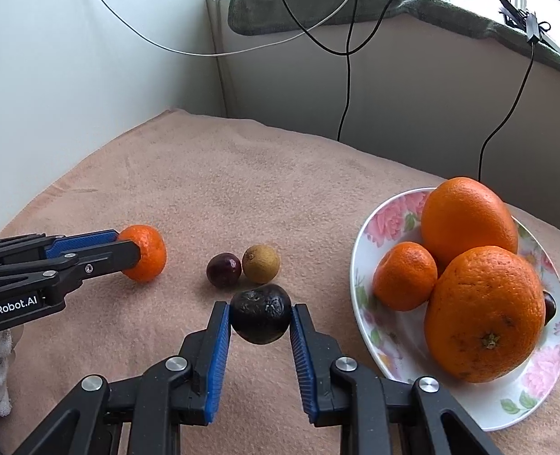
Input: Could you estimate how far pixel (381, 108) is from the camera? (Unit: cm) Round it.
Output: 38 cm.
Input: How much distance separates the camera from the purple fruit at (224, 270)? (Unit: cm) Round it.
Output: 18 cm.
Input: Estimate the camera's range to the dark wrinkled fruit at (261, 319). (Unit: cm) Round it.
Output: 11 cm.
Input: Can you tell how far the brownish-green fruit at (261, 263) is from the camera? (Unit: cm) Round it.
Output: 18 cm.
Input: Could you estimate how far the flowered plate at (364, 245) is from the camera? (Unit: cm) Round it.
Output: 17 cm.
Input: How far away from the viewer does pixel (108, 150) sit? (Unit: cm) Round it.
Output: 35 cm.
